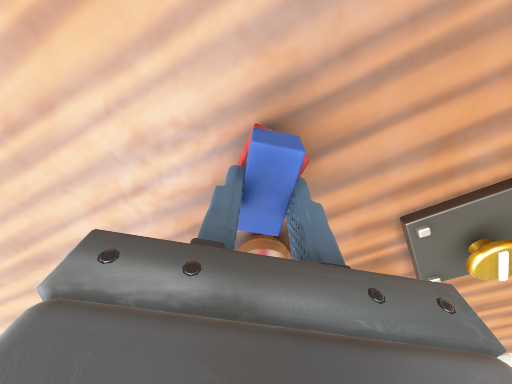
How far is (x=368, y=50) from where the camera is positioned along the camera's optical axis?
14.6cm

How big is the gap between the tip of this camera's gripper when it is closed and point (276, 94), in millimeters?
66

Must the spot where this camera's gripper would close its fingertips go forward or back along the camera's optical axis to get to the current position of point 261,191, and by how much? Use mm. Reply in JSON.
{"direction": "back", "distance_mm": 20}

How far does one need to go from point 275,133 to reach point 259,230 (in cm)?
6.3

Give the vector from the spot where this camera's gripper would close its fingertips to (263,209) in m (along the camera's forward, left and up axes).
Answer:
(-0.014, 0.002, -0.016)

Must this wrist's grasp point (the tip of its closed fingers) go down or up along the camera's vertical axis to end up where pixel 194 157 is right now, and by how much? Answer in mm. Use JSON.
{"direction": "up", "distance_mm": 23}

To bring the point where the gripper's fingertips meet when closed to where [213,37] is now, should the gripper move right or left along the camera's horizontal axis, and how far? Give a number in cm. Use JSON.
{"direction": "left", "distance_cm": 3.4}

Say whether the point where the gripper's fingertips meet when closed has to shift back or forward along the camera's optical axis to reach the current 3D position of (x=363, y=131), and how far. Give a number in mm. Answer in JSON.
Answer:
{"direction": "forward", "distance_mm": 21}

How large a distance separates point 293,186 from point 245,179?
0.028 meters

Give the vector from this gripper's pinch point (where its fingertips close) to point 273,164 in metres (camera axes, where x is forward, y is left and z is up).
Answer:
(-0.029, -0.003, 0.010)

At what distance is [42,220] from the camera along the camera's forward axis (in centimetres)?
23.0

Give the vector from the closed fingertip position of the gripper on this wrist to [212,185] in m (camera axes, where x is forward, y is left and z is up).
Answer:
(0.050, 0.045, 0.000)

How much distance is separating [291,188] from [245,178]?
2.7 cm

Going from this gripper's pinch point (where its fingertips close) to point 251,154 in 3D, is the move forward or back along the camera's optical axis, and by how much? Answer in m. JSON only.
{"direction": "back", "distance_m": 0.032}

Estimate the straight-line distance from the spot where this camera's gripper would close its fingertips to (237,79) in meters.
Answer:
0.076

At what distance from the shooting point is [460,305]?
64 millimetres

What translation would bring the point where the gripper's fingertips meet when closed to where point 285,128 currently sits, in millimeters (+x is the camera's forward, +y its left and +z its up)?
(22, -17, 44)

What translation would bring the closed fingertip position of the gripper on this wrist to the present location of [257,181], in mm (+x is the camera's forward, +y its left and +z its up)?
(-24, 5, 1)

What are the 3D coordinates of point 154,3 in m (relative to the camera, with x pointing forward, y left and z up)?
(0.137, 0.062, 0.115)

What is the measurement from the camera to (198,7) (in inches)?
5.42
